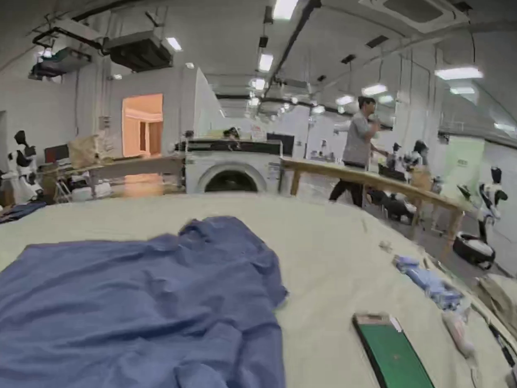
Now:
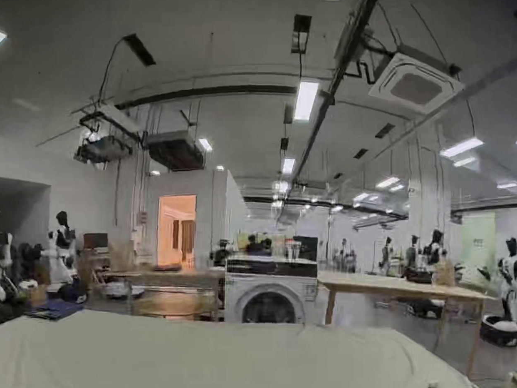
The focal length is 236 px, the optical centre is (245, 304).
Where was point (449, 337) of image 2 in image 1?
[421, 244]
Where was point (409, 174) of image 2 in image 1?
[399, 86]
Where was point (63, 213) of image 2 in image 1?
[21, 132]
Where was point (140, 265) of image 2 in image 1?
[102, 159]
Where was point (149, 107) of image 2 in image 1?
[110, 14]
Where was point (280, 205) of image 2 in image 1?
[256, 103]
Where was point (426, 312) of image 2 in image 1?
[400, 216]
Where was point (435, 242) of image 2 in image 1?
[416, 152]
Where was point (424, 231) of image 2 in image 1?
[407, 141]
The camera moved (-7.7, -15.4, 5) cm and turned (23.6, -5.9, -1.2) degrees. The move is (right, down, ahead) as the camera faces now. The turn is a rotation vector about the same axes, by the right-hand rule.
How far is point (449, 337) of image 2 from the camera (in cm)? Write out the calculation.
Match in image 1: (421, 244)
Lens distortion: too large to triangulate
Depth: about 235.1 cm
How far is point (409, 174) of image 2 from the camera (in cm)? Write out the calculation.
Match in image 1: (399, 86)
Lens distortion: too large to triangulate
Depth: about 491.6 cm
